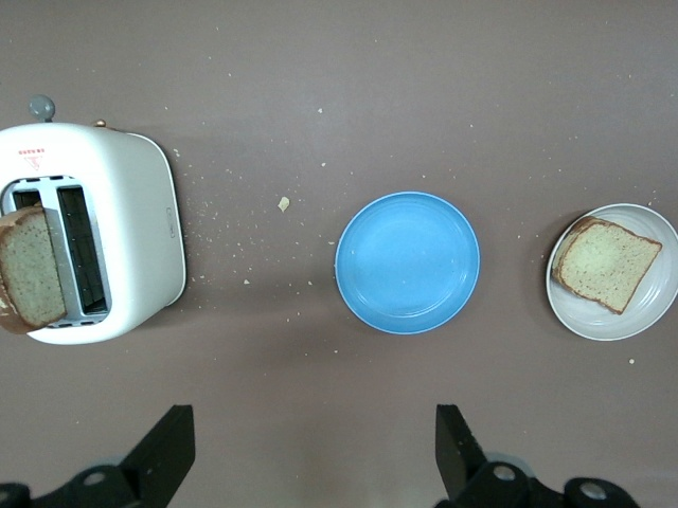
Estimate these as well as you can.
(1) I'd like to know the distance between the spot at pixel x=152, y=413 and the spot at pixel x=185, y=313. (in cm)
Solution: ~16.7 centimeters
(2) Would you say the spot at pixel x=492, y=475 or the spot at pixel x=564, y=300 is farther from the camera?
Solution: The spot at pixel x=564, y=300
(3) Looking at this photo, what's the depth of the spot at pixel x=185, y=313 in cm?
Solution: ~58.5 centimeters
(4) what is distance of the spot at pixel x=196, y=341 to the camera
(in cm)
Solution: ~59.3 centimeters
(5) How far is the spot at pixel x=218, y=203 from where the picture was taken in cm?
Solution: ~56.0 centimeters
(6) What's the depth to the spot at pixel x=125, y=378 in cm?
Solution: ~59.8 centimeters
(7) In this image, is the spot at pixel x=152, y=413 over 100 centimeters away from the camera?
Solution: No
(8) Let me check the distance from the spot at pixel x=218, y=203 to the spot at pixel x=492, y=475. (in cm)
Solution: ~51.8 centimeters
